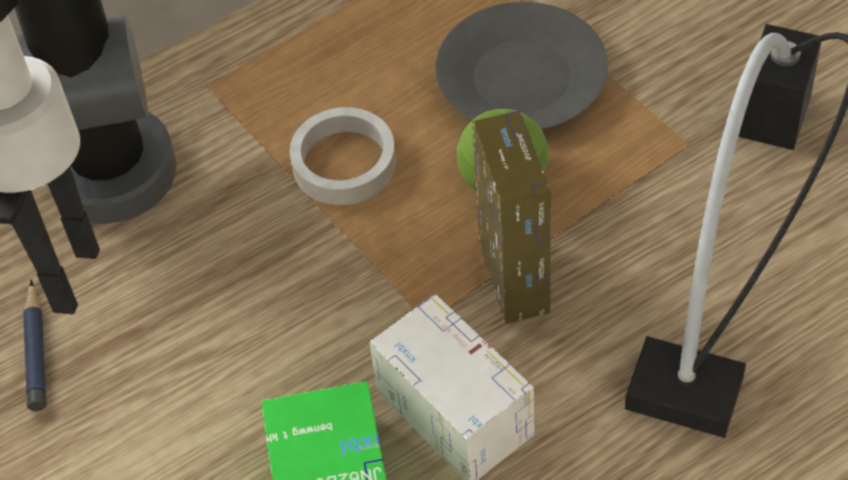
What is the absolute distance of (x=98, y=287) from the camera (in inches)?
58.45

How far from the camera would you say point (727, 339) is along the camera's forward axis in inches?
55.67

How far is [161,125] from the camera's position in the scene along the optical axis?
1546mm

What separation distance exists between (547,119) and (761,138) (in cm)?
19.5

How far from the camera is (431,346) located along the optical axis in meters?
1.34

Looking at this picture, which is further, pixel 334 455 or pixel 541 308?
pixel 541 308

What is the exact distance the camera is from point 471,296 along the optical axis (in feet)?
4.77

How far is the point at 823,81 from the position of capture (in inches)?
61.93

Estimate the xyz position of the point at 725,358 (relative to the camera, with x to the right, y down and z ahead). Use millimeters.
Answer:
(247, 97, 1372)

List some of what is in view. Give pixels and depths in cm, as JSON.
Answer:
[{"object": "marker", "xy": [34, 352], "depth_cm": 142.9}]

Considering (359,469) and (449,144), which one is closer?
(359,469)

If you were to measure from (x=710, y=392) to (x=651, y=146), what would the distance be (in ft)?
0.92

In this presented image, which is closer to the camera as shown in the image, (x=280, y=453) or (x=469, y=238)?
(x=280, y=453)

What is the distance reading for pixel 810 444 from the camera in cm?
135.1

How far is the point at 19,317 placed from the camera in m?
1.47

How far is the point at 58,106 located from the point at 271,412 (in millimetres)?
389

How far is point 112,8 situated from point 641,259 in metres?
0.78

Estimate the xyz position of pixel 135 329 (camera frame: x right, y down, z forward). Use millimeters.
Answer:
(-251, 78, 1456)
